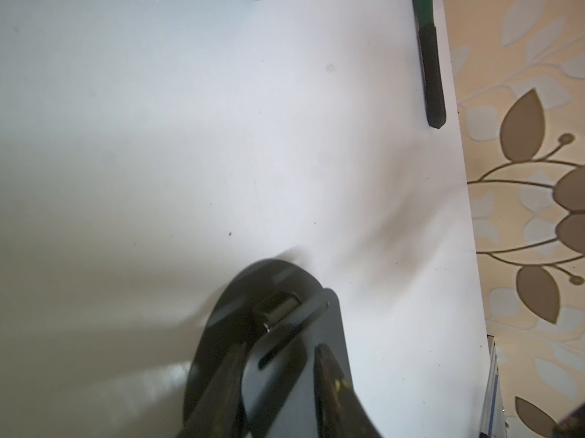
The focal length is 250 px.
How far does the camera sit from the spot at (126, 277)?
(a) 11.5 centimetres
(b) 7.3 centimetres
(b)

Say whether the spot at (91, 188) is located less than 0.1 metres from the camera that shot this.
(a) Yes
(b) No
(a)

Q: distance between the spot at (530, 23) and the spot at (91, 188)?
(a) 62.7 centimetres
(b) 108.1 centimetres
(a)

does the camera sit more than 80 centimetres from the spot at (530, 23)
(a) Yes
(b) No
(b)

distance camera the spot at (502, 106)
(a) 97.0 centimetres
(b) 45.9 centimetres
(b)

